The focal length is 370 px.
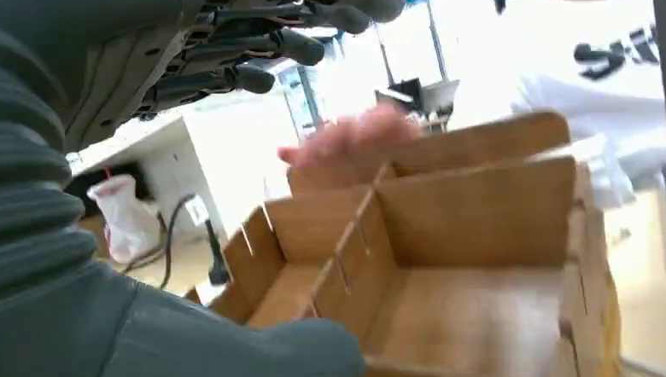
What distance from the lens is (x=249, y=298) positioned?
243mm

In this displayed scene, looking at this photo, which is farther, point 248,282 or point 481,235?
point 248,282

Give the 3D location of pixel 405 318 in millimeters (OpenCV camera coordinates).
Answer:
(36, 65, 181)

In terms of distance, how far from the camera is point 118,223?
0.831m

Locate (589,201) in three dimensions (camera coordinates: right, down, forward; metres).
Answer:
(0.096, 0.005, 0.136)

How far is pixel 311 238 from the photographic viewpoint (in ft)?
0.819

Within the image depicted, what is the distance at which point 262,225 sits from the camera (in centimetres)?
26.6

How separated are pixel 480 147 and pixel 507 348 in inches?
3.71

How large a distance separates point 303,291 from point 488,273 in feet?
0.377

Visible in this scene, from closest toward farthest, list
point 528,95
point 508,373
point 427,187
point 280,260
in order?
point 508,373, point 427,187, point 280,260, point 528,95

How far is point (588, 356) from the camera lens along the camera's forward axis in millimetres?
112

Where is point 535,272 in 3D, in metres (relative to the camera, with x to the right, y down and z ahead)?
(0.095, 0.040, 0.170)

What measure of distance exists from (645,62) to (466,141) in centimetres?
60.4

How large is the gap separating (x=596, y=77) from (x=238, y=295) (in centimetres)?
65.0

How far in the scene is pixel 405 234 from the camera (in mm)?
204

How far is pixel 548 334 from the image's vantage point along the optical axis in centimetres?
14.3

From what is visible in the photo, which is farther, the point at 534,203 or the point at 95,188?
the point at 95,188

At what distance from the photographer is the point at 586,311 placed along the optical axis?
0.374ft

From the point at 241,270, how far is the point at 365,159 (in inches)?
4.41

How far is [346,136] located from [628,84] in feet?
1.930

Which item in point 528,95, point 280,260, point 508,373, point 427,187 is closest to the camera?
point 508,373

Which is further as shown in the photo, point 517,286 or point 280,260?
point 280,260

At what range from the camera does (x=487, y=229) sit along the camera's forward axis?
0.177 meters
